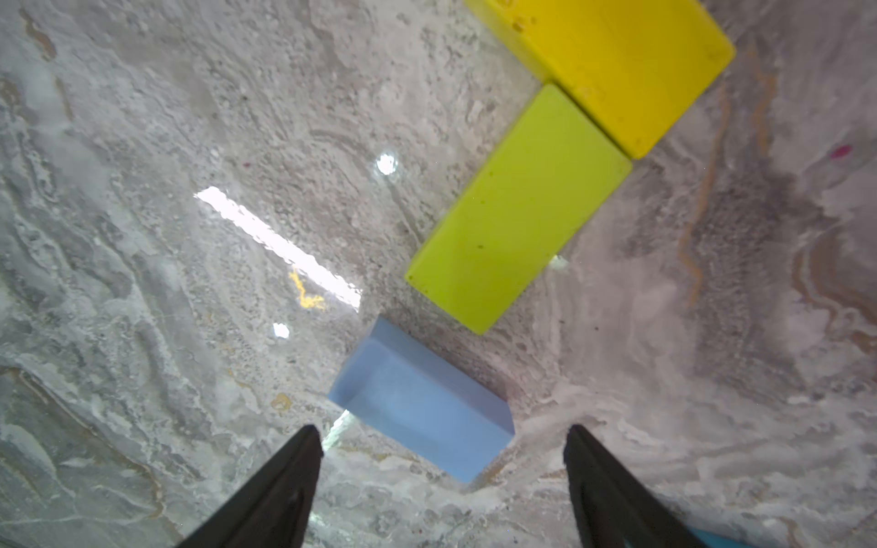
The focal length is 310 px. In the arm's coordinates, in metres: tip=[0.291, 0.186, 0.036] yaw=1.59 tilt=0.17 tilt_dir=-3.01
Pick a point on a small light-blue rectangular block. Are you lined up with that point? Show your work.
Small light-blue rectangular block: pixel (406, 392)
Going straight down, the gripper lands at: (441, 419)
Gap right in the image ≈ -0.012 m
Gap up in the image ≈ 0.009 m
Image right, in the arm's axes = (cos(yaw), sin(yaw)) = (cos(1.59), sin(1.59)) = (-0.019, 1.000)
Image up, in the arm's axes = (-sin(yaw), cos(yaw)) = (-1.000, -0.019)
Move = gap right · image right + gap up · image up = -0.012 · (-0.019, 1.000) + 0.009 · (-1.000, -0.019) = (-0.009, -0.012) m
Goal = tip + move = (0.291, 0.186) + (-0.009, -0.012) = (0.282, 0.174) m
Length of the move = √((-0.009)² + (-0.012)²) = 0.015 m
Lined up (within 0.02 m)? 0.015 < 0.02, so yes
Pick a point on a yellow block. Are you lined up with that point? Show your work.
Yellow block: pixel (635, 55)
Going straight down, the gripper lands at: (441, 419)
Gap right in the image ≈ 0.044 m
Gap up in the image ≈ 0.099 m
Image right, in the arm's axes = (cos(yaw), sin(yaw)) = (cos(1.59), sin(1.59)) = (-0.019, 1.000)
Image up, in the arm's axes = (-sin(yaw), cos(yaw)) = (-1.000, -0.019)
Move = gap right · image right + gap up · image up = 0.044 · (-0.019, 1.000) + 0.099 · (-1.000, -0.019) = (-0.100, 0.042) m
Goal = tip + move = (0.291, 0.186) + (-0.100, 0.042) = (0.191, 0.228) m
Length of the move = √((-0.100)² + 0.042²) = 0.108 m
Lined up (within 0.02 m)? 0.108 ≥ 0.02, so no
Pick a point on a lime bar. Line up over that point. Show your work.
Lime bar: pixel (555, 168)
Going straight down, the gripper lands at: (441, 419)
Gap right in the image ≈ 0.028 m
Gap up in the image ≈ 0.076 m
Image right, in the arm's axes = (cos(yaw), sin(yaw)) = (cos(1.59), sin(1.59)) = (-0.019, 1.000)
Image up, in the arm's axes = (-sin(yaw), cos(yaw)) = (-1.000, -0.019)
Move = gap right · image right + gap up · image up = 0.028 · (-0.019, 1.000) + 0.076 · (-1.000, -0.019) = (-0.077, 0.027) m
Goal = tip + move = (0.291, 0.186) + (-0.077, 0.027) = (0.214, 0.213) m
Length of the move = √((-0.077)² + 0.027²) = 0.082 m
Lined up already (within 0.02 m)? 0.082 ≥ 0.02, so no
